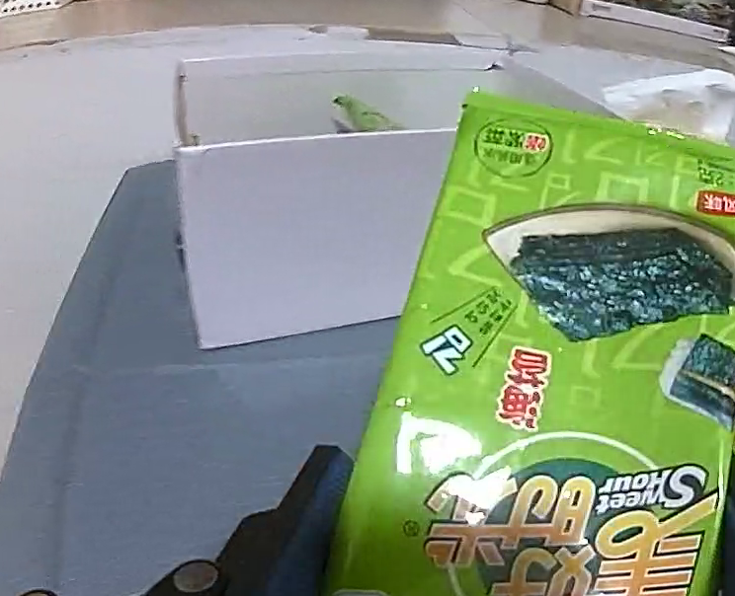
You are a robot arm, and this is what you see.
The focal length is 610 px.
The spot at <205, 179> or the spot at <405, 409>, which one's closer?
[1] the spot at <205, 179>
[2] the spot at <405, 409>
Answer:
2
How much distance separates the camera from the spot at <694, 468>?
[1] 14 centimetres
[2] 22 centimetres
[3] 9 centimetres
[4] 33 centimetres
Answer:
3
I'd like to know the distance between the spot at <694, 468> and the spot at <448, 247>.
[1] 25 centimetres
[2] 16 centimetres
[3] 6 centimetres
[4] 10 centimetres
Answer:
3
How far does the spot at <593, 416> lie from the point of view of this shot?
[1] 6 centimetres
[2] 2 centimetres
[3] 3 centimetres
[4] 10 centimetres
Answer:
4
What's the depth to the spot at <448, 247>?
[1] 19 centimetres
[2] 12 centimetres
[3] 8 centimetres
Answer:
2
How far is the spot at <205, 179> located from the spot at <593, 416>?
[1] 6 centimetres
[2] 3 centimetres
[3] 11 centimetres
[4] 23 centimetres
Answer:
4
